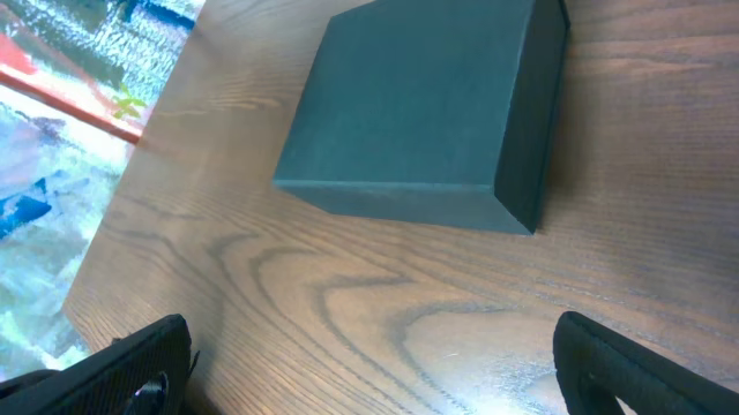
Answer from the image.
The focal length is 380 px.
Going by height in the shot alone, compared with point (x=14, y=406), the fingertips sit higher.
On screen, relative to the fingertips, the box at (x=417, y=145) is higher.
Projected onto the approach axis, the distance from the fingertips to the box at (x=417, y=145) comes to 0.162 m.
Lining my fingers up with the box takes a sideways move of 0.032 m right.
